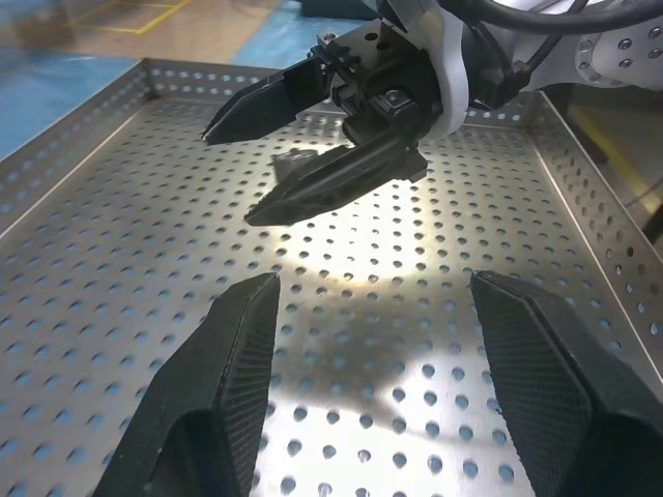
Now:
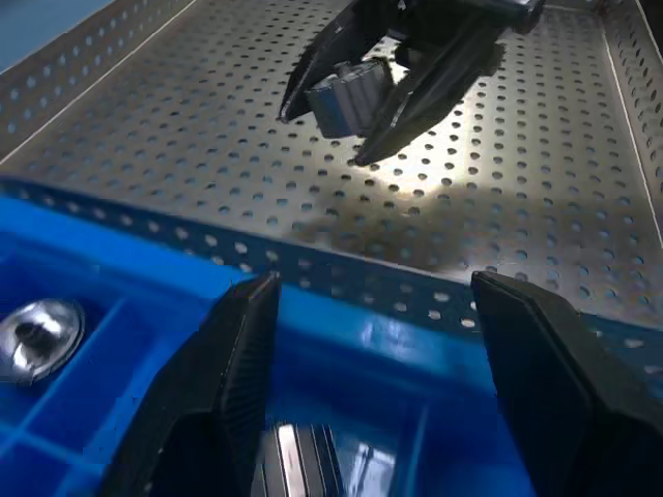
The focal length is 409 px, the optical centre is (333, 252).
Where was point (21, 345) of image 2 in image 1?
out of view
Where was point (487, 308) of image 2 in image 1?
on the gripper
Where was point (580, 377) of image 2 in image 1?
on the gripper
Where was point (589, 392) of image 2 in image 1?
on the gripper
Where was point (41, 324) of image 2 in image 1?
out of view
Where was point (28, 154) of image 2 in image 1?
out of view
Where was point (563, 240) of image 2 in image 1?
hidden
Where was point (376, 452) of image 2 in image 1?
out of view
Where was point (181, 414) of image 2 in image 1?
on the gripper
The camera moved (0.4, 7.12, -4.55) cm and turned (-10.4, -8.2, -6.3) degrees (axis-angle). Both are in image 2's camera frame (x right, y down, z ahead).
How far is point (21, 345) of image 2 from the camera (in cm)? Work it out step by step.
Match in image 1: out of view, so can't triangulate
Estimated depth ≈ 15.0 cm
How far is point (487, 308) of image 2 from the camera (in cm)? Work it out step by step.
Match in image 1: it moves with the camera, so can't triangulate
Estimated depth ≈ 9.6 cm
